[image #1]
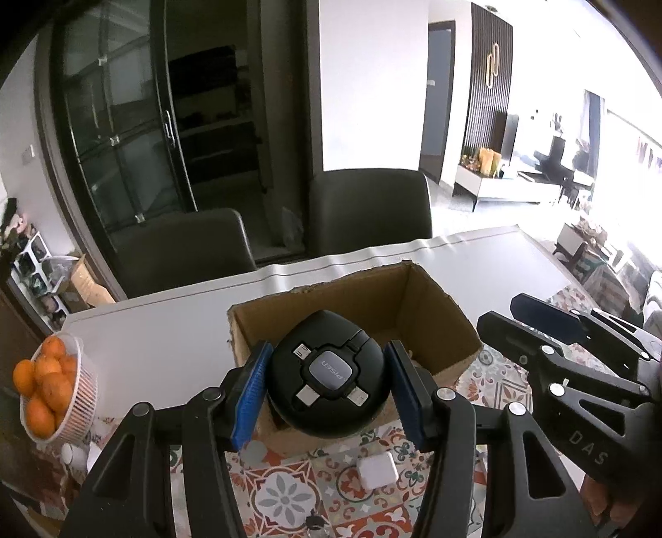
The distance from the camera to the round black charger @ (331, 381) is 9cm.
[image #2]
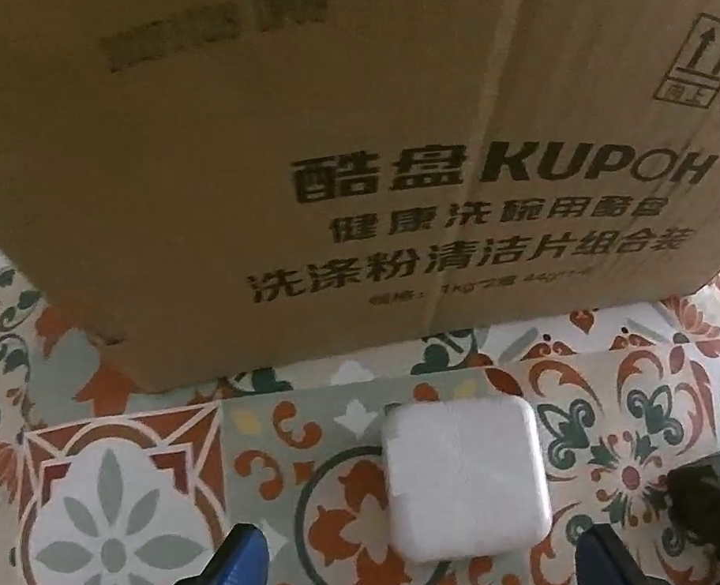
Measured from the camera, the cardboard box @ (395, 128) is 9cm away.
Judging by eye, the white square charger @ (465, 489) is 12cm from the camera.
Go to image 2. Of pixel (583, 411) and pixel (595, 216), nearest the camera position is pixel (595, 216).
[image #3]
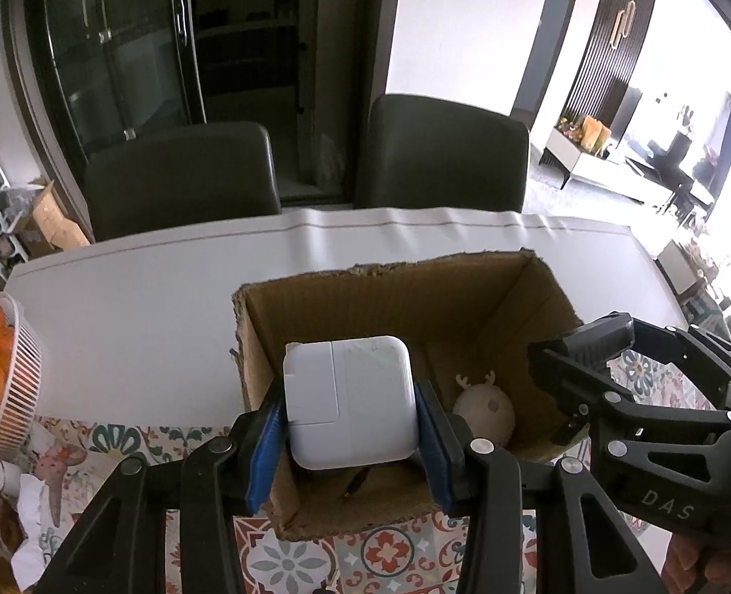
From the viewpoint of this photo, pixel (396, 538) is 23cm away.
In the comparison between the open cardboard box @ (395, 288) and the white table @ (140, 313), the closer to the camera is the open cardboard box.
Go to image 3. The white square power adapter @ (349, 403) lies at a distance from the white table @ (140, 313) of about 36cm.
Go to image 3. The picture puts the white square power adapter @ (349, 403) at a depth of 10cm.
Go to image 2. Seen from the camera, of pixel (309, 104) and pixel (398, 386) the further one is pixel (398, 386).
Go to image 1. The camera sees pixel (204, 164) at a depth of 256cm.
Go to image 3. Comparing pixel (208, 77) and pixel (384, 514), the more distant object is pixel (208, 77).
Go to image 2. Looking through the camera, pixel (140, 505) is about 14cm away.
